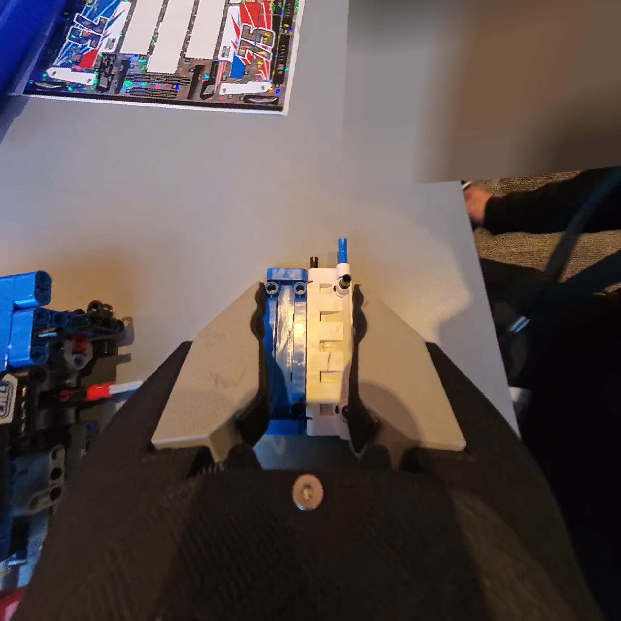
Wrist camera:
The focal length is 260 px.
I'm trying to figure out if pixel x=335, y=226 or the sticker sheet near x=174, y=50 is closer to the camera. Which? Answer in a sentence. From the camera's viewpoint, the closer of pixel x=335, y=226 and the sticker sheet near x=174, y=50 is pixel x=335, y=226.
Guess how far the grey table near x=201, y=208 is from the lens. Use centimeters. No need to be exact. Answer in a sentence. Seen from the camera, the grey table near x=201, y=208 lies at a depth of 17 centimetres.
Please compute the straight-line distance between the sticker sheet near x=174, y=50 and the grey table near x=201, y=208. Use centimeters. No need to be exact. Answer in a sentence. The distance separating the sticker sheet near x=174, y=50 and the grey table near x=201, y=208 is roughly 14 centimetres.
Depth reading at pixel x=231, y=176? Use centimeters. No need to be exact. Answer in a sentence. Pixel x=231, y=176 appears at a camera distance of 17 centimetres.
